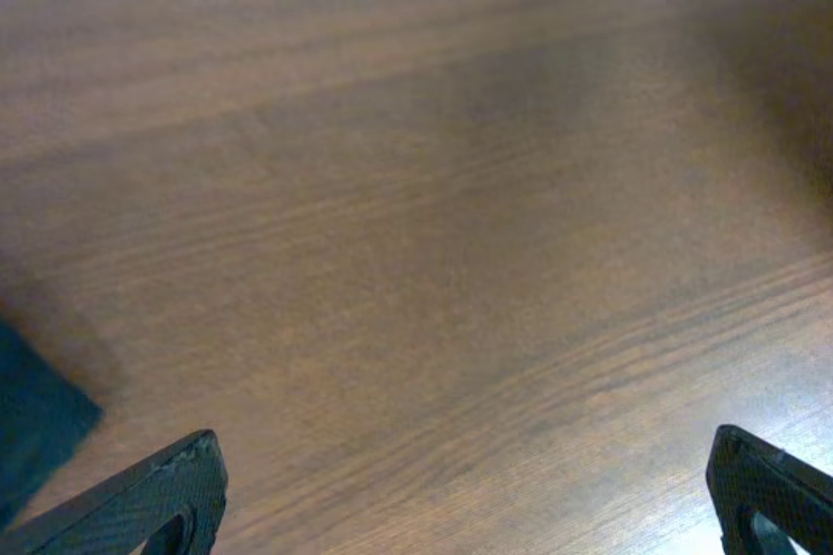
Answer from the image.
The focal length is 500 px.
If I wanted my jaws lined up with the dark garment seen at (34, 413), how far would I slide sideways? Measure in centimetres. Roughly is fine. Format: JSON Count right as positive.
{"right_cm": -22}

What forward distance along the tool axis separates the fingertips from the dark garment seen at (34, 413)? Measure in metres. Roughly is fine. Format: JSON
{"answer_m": 0.12}

